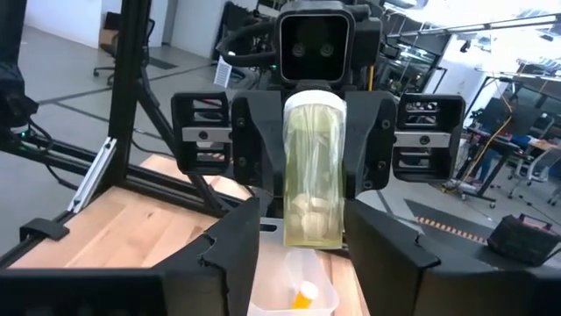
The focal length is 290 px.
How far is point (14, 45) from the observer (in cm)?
53.8

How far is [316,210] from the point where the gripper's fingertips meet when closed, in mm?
4

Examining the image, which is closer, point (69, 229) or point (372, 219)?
point (372, 219)

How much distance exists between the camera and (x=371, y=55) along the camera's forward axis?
18.6 cm

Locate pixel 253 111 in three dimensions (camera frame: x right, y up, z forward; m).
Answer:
(-0.014, 0.027, 0.160)

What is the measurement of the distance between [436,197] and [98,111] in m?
4.131

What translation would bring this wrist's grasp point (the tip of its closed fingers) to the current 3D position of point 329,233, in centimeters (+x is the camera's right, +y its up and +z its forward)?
(0.9, -0.9, -0.2)

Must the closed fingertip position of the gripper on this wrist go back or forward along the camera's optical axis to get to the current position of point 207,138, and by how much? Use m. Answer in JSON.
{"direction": "forward", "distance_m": 0.080}

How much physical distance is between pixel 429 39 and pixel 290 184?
5808mm

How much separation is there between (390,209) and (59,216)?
9.738 ft

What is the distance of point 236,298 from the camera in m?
0.070

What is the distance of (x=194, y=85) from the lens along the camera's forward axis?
176.60 inches

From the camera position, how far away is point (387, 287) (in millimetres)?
74

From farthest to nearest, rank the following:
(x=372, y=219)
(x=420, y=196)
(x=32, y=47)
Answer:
1. (x=32, y=47)
2. (x=420, y=196)
3. (x=372, y=219)

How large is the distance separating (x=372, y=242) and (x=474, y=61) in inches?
235.54

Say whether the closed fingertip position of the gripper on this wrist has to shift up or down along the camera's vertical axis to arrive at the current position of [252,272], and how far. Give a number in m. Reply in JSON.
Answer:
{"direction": "down", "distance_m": 0.017}

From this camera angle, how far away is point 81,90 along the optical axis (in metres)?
3.127

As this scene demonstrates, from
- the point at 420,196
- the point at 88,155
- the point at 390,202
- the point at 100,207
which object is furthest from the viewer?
the point at 420,196

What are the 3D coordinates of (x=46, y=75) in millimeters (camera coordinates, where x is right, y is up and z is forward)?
(-2617, 949, 3186)

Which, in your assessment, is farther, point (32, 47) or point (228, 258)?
point (32, 47)

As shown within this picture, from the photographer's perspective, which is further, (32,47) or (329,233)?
(32,47)

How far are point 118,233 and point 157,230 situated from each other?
64 millimetres

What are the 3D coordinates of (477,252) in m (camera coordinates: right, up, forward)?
(1.921, -0.891, 2.717)

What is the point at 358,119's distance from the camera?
0.497 feet

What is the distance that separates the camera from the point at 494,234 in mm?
2857

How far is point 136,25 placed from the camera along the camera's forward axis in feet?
1.580

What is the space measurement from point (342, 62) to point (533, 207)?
5833 millimetres
